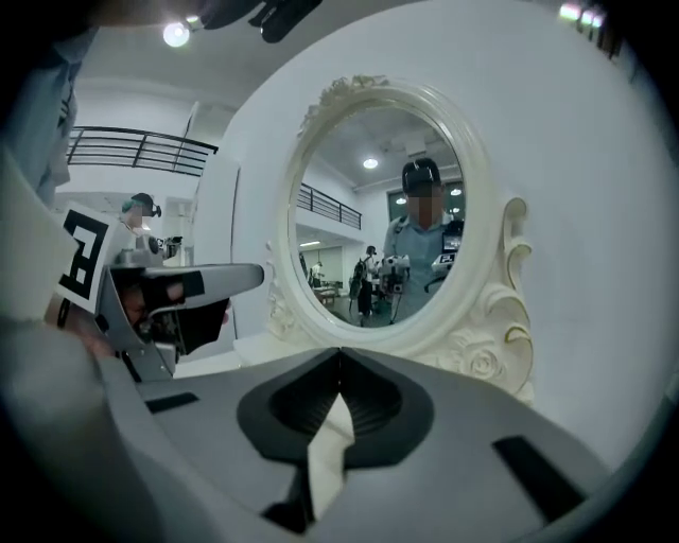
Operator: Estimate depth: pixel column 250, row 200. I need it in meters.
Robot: Approximately 0.790m
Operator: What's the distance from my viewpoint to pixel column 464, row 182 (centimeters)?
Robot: Approximately 18.8cm
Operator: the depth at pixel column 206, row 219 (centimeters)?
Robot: Approximately 83.2cm
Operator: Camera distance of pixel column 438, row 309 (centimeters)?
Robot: Approximately 19.1cm
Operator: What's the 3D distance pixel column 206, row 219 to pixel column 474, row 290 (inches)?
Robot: Approximately 49.6in
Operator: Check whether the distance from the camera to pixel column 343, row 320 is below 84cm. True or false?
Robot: True
